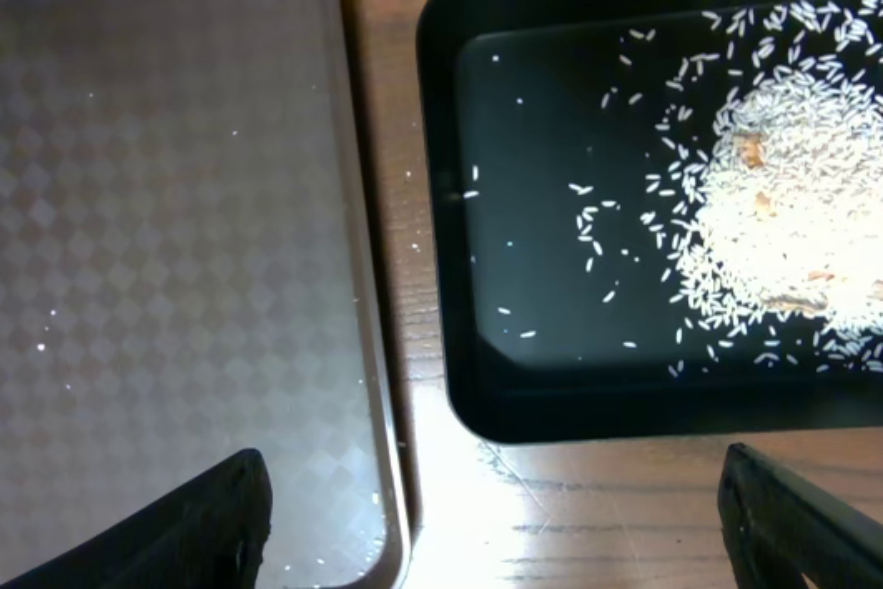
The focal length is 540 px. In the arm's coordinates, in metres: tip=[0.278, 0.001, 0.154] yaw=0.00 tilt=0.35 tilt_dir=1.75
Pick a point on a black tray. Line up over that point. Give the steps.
Black tray: at (522, 198)
Where the gripper would land: (507, 341)
Error right in the image ~ 0.006 m
Error up in the image ~ 0.067 m
Image right, in the arm's axes = (cos(yaw), sin(yaw)) = (cos(0.00), sin(0.00)) = (1.000, 0.000)
Image up, in the arm's axes = (-sin(yaw), cos(yaw)) = (0.000, 1.000)
Move = error right * image right + error up * image up = 0.006 * (1.000, 0.000) + 0.067 * (0.000, 1.000) = (0.006, 0.067) m
Target = tip + move = (0.278, 0.001) + (0.006, 0.067) = (0.284, 0.068) m
Length of the move = sqrt(0.006**2 + 0.067**2) = 0.067 m
Lined up already (within 0.02 m)? 0.067 >= 0.02, so no
